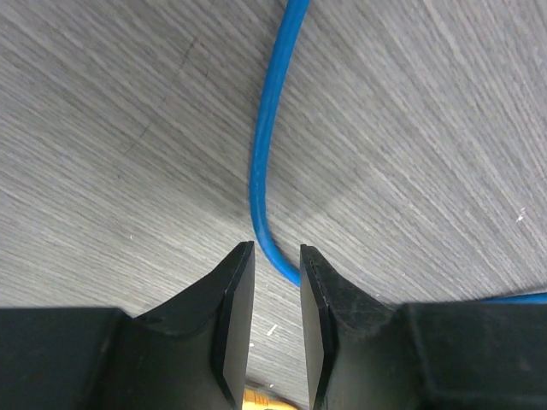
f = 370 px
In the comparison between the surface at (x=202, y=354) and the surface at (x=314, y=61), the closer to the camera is the surface at (x=202, y=354).
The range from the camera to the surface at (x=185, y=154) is 13.7 cm.
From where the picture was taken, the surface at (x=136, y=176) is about 14.0 cm away.
